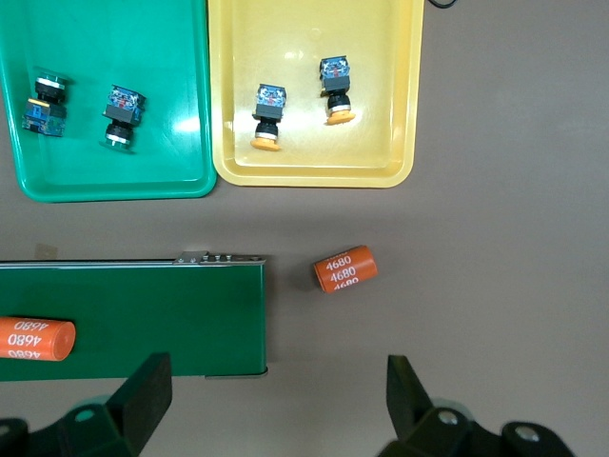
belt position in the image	column 133, row 320
